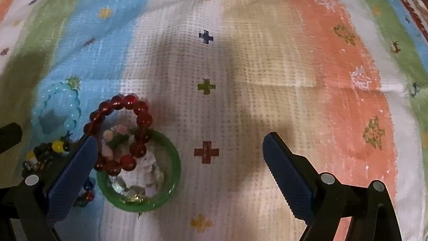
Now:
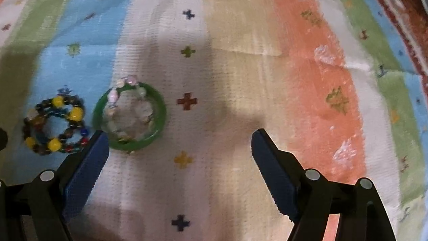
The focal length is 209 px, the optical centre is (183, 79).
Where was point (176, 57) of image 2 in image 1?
[192, 95]
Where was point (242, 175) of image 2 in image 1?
[267, 233]
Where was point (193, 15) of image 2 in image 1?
[211, 37]
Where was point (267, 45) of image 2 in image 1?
[300, 73]
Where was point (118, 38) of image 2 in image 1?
[122, 70]
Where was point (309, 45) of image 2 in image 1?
[345, 69]
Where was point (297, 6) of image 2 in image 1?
[328, 20]
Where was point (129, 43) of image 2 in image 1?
[134, 77]
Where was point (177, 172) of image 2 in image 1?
[194, 234]
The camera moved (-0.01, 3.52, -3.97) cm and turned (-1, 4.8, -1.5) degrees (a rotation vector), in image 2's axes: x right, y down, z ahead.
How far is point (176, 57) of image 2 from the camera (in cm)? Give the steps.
Match in image 1: (192, 95)
Lens distortion: small
Corrected for the turn = (192, 95) rotated by (1, -4.8, 1.5) degrees = (174, 91)
Parallax in y = 91 − 57 = 34 px
Pixels from centre = 91 − 79 = 12 px
Depth = (focal length × move down − pixels from centre × move ahead) / parallax = (209 × 3.52 − 12 × (-3.97)) / 34 = (735.68 − (-47.64)) / 34 = 783.32 / 34 = 23.0 cm
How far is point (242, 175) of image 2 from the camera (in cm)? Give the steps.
Match in image 1: (267, 233)
Lens distortion: too large to triangulate
Estimated depth ≈ 16.7 cm
